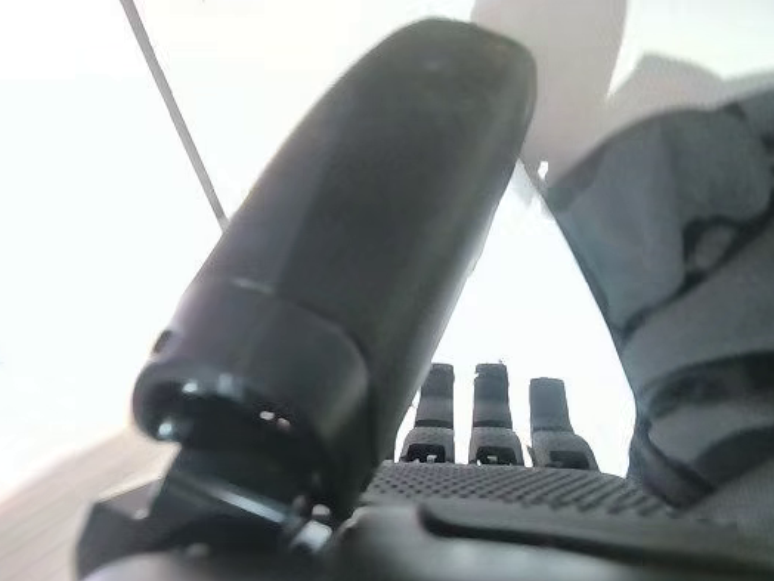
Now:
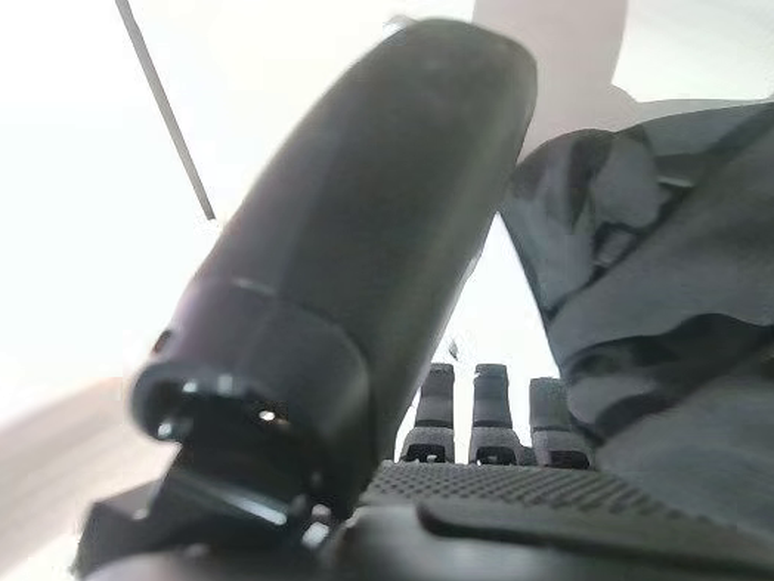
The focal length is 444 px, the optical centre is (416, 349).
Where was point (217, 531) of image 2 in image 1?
on the gripper
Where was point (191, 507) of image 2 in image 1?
on the gripper
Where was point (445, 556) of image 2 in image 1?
on the gripper
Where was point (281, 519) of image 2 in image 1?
on the gripper
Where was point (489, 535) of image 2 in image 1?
on the gripper
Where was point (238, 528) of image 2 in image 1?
on the gripper
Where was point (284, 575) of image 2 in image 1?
on the gripper
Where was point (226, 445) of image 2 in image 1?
on the gripper
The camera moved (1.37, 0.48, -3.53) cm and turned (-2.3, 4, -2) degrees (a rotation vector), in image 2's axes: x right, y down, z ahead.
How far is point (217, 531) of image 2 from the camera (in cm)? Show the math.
Match in image 1: it moves with the camera, so can't triangulate
Depth ≈ 5.0 cm
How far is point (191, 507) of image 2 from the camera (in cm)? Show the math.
Match in image 1: it moves with the camera, so can't triangulate
Depth ≈ 5.0 cm
